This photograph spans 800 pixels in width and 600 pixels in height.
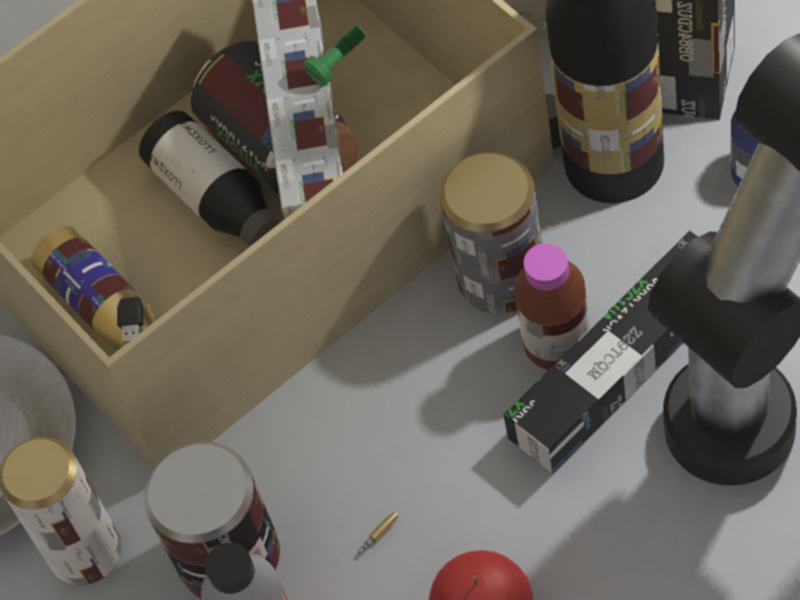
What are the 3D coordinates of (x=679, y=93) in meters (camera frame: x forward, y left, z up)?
(1.708, -0.210, 0.155)

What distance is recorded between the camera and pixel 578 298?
5.158 feet

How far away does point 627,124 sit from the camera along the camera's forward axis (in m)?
1.616

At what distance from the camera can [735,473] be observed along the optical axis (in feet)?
5.089

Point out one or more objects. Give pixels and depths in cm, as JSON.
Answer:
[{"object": "plug", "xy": [130, 317], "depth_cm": 164.3}, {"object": "bottle", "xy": [86, 282], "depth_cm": 167.2}]

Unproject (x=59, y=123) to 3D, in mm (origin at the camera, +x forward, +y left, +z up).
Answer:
(1716, 257, 133)

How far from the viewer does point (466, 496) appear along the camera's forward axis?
1.594 meters

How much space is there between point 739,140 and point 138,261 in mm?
460

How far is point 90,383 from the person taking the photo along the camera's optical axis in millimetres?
1614

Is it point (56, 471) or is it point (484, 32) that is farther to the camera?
point (484, 32)

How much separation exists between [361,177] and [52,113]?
0.935ft

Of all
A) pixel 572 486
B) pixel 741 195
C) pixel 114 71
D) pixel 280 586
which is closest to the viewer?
pixel 741 195

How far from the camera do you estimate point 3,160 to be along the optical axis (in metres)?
1.699

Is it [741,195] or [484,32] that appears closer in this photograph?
[741,195]

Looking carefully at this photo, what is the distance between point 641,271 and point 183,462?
0.380 meters

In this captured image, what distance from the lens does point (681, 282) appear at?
1.432 metres

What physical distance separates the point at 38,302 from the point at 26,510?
151 millimetres

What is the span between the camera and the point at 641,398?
1615mm
